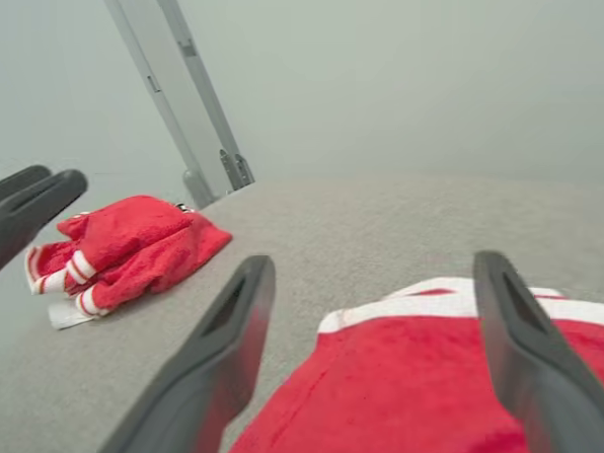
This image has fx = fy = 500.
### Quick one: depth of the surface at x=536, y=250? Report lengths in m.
about 0.312 m

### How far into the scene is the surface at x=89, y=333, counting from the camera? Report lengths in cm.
about 43.4 cm

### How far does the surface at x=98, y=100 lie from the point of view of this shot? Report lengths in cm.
about 105.0 cm

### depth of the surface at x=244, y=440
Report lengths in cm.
about 20.6 cm

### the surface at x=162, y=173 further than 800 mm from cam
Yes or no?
yes

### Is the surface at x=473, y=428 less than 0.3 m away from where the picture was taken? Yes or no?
yes

